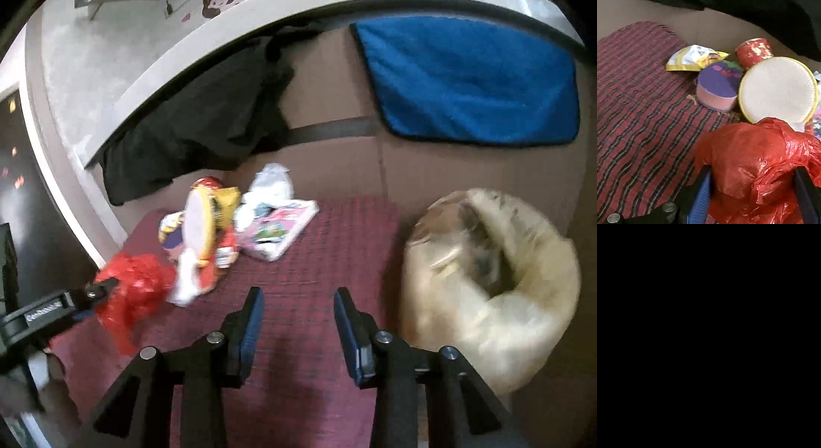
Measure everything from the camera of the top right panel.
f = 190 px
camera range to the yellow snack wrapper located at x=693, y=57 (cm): 31.1
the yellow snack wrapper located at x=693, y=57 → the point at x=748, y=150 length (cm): 24.0
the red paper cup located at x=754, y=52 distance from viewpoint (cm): 30.2
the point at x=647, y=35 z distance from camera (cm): 38.1
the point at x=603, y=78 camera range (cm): 29.1
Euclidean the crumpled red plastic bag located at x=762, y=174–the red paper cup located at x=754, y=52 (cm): 25.1
